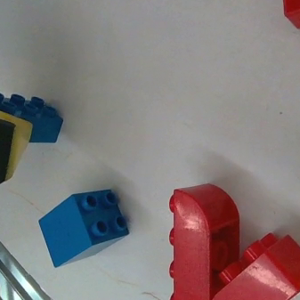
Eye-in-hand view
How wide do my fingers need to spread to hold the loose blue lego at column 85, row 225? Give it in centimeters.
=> To fit around the loose blue lego at column 85, row 225, the fingers should spread 3.1 cm.
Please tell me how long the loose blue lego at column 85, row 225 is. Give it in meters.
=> The object referred to as the loose blue lego at column 85, row 225 is roughly 0.050 m long.
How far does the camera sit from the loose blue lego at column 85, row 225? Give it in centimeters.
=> From the lens, the loose blue lego at column 85, row 225 is about 19.5 cm away.
